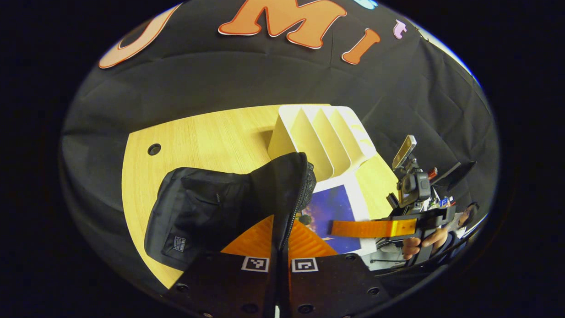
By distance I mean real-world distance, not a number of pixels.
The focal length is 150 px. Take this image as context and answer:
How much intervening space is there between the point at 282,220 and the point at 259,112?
0.58 meters

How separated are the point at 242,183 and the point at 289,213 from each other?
0.22 meters

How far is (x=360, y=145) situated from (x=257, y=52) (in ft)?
1.55

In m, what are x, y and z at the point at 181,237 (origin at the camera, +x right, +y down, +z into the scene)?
(-0.204, 0.179, 0.203)

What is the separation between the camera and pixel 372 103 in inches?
29.90

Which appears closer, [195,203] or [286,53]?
[195,203]

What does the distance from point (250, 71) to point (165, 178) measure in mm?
450

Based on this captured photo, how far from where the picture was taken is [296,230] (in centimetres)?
10.6

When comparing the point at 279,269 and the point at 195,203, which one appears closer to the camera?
the point at 279,269

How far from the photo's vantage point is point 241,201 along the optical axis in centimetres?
28.8

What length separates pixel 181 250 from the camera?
0.600 ft

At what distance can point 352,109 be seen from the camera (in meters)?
0.92

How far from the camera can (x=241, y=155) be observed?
0.46 m

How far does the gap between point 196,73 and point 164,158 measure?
32.2cm

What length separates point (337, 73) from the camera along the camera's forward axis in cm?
56.6

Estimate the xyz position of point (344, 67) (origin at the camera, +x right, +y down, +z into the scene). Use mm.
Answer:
(305, -506, 531)

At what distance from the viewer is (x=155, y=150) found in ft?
1.20

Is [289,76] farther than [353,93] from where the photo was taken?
No

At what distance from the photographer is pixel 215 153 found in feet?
1.42

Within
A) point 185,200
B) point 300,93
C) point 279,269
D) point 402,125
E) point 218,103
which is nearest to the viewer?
point 279,269

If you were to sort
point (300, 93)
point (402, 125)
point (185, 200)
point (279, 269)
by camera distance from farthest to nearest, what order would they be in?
point (402, 125) → point (300, 93) → point (185, 200) → point (279, 269)

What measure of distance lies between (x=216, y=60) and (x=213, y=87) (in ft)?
0.40

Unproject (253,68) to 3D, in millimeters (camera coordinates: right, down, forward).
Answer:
(-93, -344, 397)
